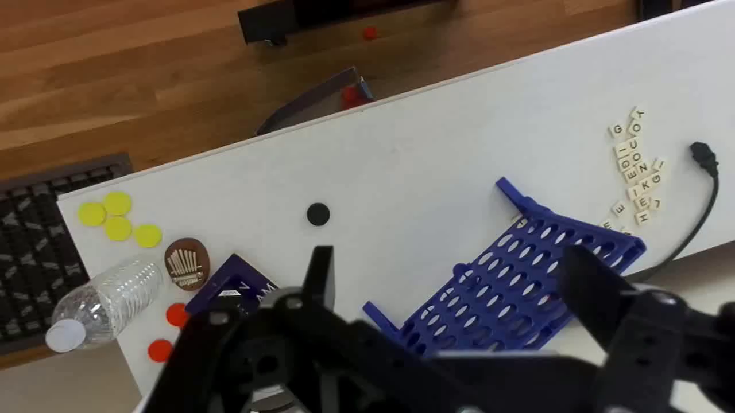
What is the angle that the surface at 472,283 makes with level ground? 89°.
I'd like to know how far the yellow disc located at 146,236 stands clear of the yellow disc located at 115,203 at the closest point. 0.023 m.
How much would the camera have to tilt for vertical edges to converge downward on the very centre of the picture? 10°.
